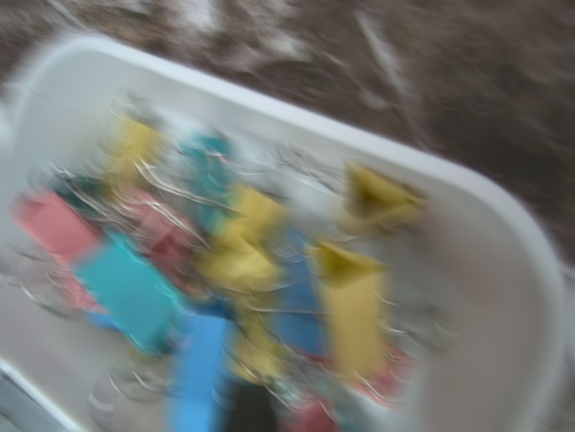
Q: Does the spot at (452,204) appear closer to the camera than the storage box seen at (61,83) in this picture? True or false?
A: true
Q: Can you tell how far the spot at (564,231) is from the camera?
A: 15.5 cm
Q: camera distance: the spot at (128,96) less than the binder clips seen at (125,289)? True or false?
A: false
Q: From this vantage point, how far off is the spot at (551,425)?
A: 15.3 cm
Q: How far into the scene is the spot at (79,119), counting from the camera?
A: 16.2 cm
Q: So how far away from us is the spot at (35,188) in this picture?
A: 15.5 cm
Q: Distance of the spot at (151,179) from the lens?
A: 18.1 cm
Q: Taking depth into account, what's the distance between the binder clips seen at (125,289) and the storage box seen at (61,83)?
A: 10.8 cm
